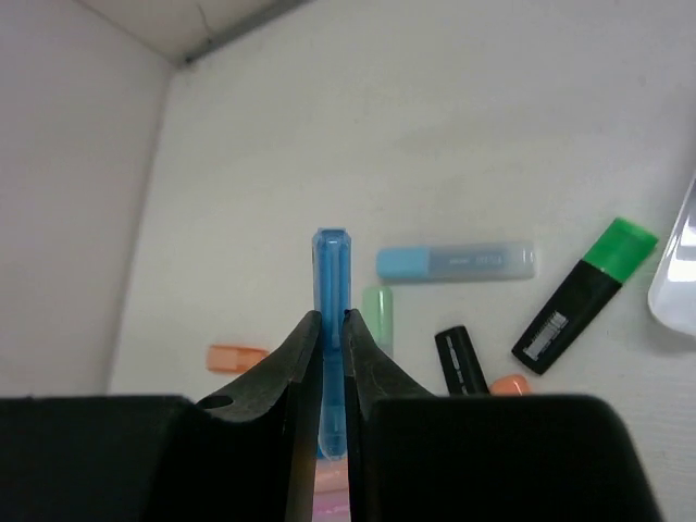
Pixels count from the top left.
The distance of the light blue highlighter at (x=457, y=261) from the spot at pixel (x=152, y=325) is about 15.9 inches.
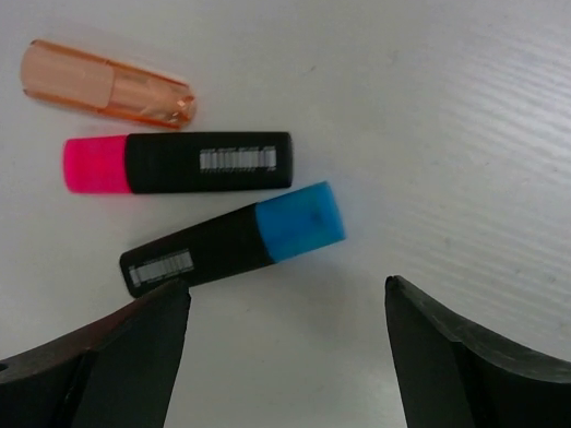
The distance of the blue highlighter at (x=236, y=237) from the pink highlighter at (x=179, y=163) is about 1.6 inches.
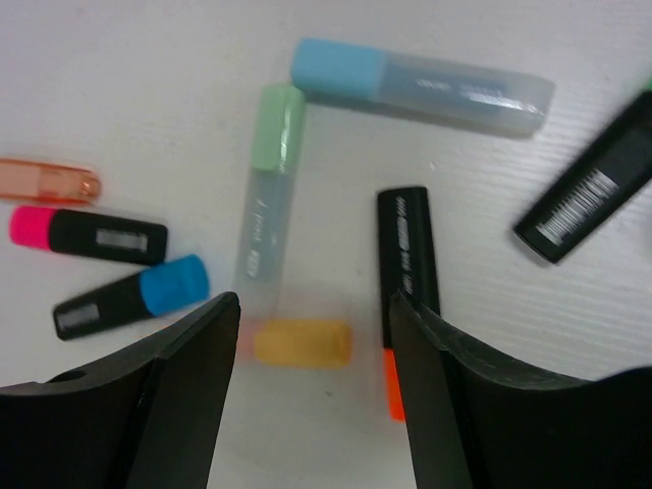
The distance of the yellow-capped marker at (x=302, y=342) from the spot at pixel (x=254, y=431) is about 2.5 inches.
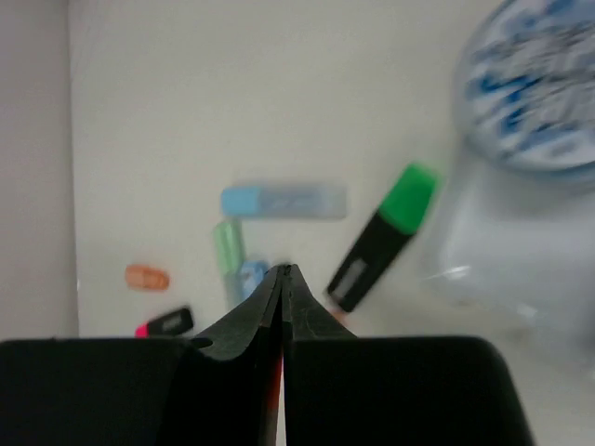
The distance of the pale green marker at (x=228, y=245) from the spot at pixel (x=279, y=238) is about 1.9 inches.
